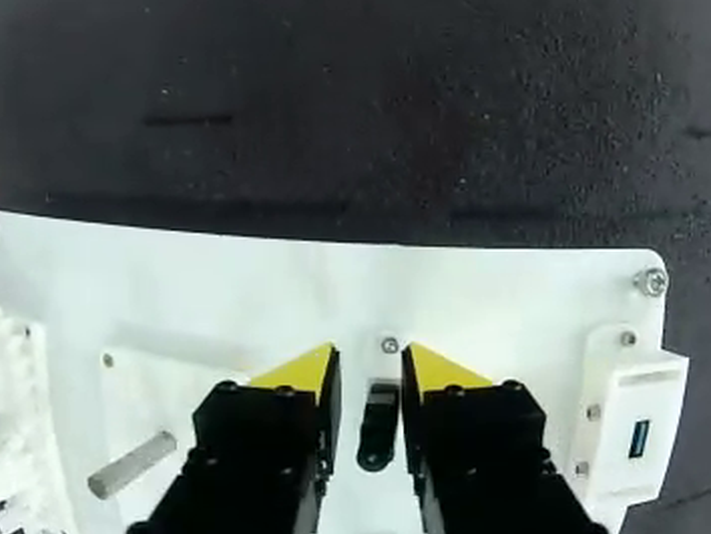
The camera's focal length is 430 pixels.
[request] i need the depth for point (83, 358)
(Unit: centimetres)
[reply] 14 cm
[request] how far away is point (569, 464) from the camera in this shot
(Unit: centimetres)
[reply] 12 cm
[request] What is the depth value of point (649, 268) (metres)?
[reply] 0.11 m
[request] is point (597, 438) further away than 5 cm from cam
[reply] yes
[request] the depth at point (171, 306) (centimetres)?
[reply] 14 cm
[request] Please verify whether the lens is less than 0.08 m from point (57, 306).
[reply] no
